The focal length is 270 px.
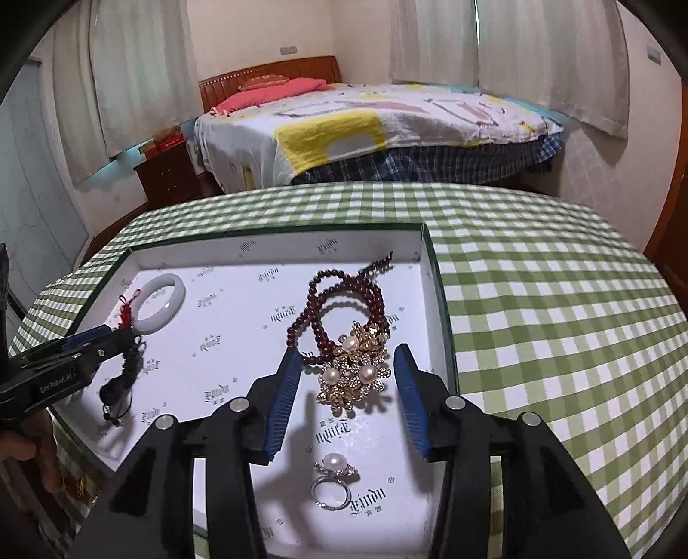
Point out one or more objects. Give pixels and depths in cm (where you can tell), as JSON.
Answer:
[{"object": "tray", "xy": [440, 301], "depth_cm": 14.0}, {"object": "dark red bead bracelet", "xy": [339, 296]}, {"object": "pearl ring", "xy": [333, 477]}, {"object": "green checked cloth", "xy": [559, 301], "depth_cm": 16.5}, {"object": "gold pearl brooch", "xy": [354, 369], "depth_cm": 13.1}]

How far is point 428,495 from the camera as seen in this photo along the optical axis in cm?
9.3

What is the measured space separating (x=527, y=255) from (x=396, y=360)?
185 millimetres

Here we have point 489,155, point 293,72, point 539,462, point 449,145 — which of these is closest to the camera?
point 539,462

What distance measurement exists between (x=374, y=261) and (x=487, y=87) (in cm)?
164.1

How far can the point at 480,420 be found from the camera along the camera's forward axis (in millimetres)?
67

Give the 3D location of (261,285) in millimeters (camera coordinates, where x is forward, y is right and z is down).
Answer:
(208, -70, -3)

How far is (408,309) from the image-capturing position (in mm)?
175

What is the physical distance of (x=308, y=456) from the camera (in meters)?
0.114

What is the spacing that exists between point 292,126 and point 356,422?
18.03 inches

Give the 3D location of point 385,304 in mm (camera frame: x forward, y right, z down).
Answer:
(181, 27, 11)

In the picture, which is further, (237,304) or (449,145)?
(449,145)

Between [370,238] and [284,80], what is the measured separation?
2182mm

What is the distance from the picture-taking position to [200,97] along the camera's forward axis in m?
1.498

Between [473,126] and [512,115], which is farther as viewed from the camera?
[512,115]

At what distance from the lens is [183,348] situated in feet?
0.558

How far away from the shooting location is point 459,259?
212 mm

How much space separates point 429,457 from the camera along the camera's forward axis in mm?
64
